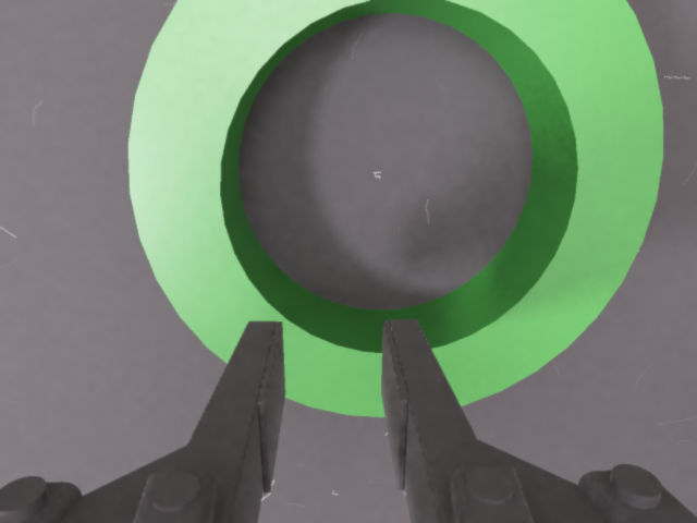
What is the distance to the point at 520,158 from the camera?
127 millimetres

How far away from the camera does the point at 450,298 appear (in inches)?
5.37

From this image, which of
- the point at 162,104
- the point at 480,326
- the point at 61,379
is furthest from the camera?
the point at 61,379

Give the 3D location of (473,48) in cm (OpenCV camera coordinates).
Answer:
(3.0, -5.1, 11.7)

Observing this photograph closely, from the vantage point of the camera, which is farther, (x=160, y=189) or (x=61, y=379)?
(x=61, y=379)

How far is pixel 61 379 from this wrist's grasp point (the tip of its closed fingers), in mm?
94

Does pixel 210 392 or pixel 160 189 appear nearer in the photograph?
pixel 160 189

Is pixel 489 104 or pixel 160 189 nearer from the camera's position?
pixel 160 189

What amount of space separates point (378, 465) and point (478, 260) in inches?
2.95

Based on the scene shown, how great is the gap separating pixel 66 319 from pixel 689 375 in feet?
0.611

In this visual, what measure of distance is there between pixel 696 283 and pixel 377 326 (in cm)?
9.4

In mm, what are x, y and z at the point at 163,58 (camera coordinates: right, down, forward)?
(-35, -38, 93)

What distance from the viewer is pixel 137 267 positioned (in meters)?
0.132

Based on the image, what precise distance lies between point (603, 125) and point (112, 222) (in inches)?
4.65

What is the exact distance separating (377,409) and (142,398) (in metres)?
0.072

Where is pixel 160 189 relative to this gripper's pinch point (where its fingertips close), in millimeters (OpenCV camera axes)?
(-36, -33, 6)

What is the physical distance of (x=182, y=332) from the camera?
139 millimetres

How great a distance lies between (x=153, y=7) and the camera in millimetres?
111

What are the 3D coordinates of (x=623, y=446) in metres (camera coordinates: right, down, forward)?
(0.090, 0.061, 0.161)

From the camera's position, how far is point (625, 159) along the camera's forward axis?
10.4cm

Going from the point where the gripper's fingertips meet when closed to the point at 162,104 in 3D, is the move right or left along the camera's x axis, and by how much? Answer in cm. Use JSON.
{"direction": "left", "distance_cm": 3.3}

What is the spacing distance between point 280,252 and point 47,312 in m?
0.066

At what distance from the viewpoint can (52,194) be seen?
124mm

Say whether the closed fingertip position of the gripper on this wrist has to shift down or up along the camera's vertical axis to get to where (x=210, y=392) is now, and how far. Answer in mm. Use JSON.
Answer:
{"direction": "down", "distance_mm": 21}

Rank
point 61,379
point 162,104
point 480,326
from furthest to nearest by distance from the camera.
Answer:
point 61,379, point 480,326, point 162,104

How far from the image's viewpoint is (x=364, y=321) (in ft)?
0.432

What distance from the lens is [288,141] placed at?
0.122 metres
